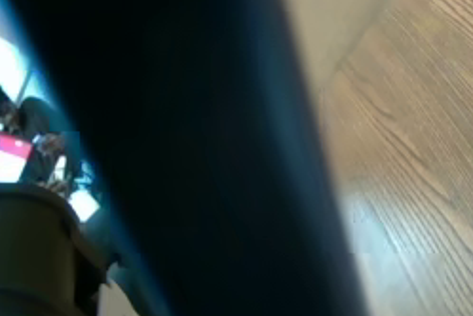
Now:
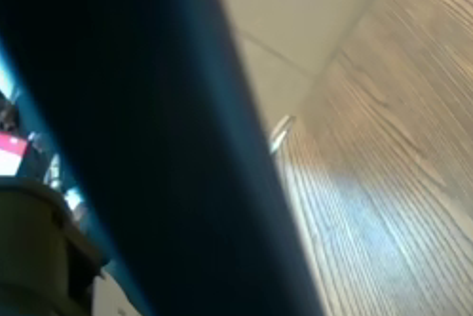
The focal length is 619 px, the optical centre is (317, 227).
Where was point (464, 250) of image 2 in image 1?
[465, 262]
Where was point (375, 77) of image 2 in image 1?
[380, 88]
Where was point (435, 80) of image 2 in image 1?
[440, 93]
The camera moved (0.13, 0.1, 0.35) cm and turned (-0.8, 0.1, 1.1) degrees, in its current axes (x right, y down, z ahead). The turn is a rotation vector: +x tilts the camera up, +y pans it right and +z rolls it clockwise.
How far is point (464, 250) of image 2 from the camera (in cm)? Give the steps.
Match in image 1: (465, 262)
Lens distortion: small
Without the rotation = (465, 262) rotated by (0.8, -0.1, -1.1) degrees = (464, 250)
Shift in x = 464 - 464 = 0 px, too small to triangulate
Depth ≈ 54.7 cm
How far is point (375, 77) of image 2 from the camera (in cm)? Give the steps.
Match in image 1: (380, 88)
Lens distortion: small
Without the rotation = (380, 88) rotated by (0.8, -0.1, -1.1) degrees = (376, 78)
Shift in x = 376 - 375 = 1 px, too small to triangulate
Depth ≈ 76.4 cm
